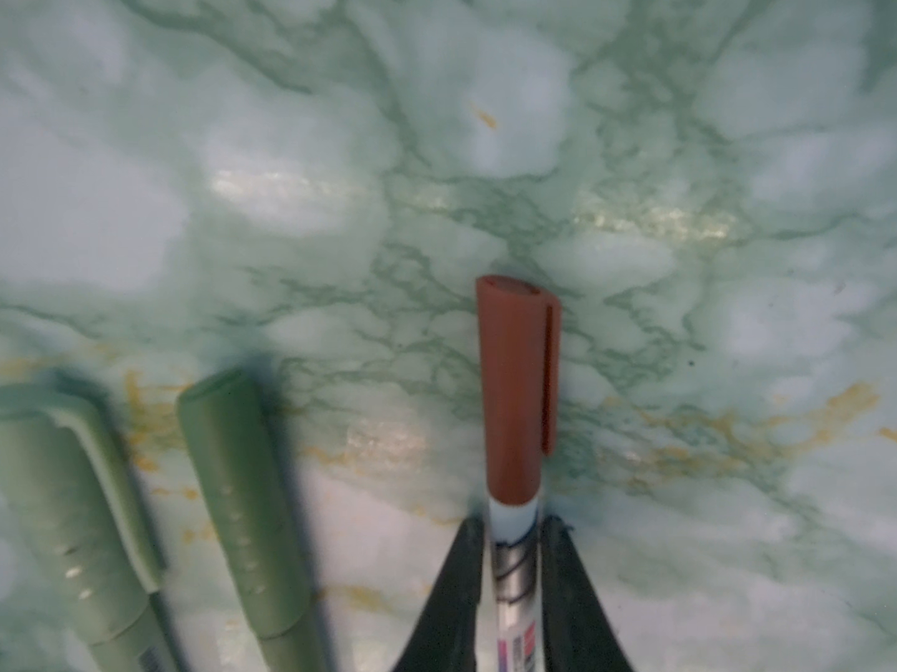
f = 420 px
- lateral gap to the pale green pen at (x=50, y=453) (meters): 0.09 to the left
